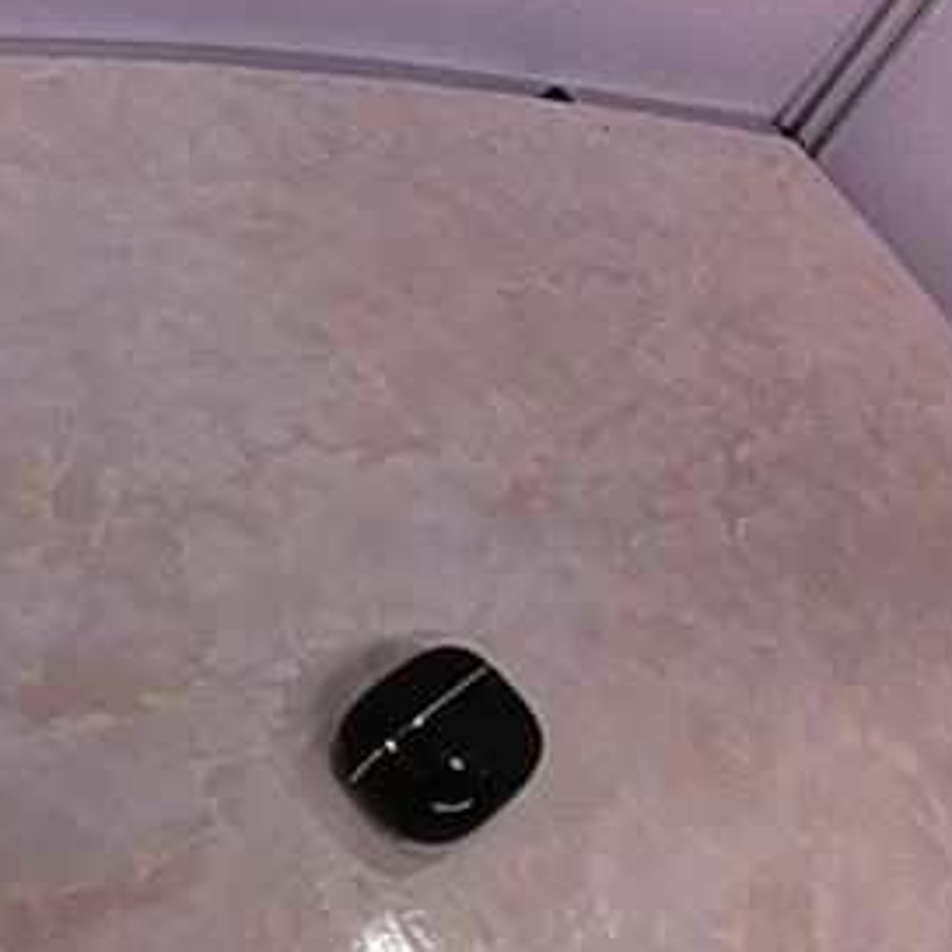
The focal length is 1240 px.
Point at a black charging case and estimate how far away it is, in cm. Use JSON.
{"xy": [439, 747], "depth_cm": 30.2}
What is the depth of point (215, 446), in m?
0.36
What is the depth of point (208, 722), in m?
0.30
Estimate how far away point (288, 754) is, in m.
0.31
